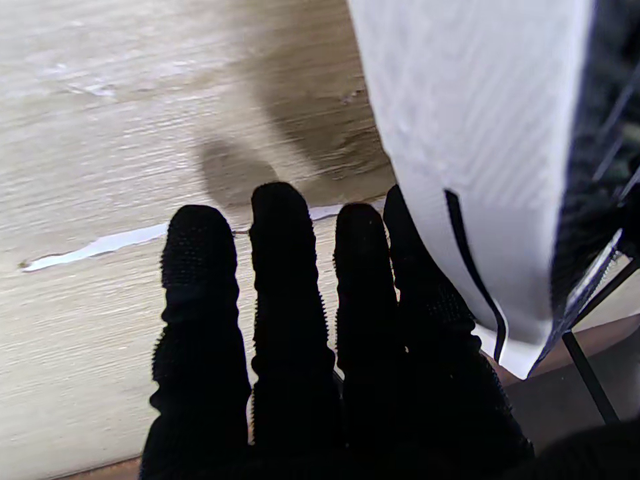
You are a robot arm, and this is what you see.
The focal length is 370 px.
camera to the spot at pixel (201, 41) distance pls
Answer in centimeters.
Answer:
8.7
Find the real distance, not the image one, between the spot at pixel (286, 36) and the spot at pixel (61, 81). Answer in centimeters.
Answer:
5.3
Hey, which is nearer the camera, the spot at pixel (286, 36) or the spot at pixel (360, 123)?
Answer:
spot at pixel (286, 36)
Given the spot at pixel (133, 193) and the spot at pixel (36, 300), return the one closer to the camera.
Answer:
spot at pixel (133, 193)
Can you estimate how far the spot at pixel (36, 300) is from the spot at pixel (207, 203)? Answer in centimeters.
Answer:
9.0
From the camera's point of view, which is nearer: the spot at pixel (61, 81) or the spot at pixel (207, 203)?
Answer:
spot at pixel (61, 81)
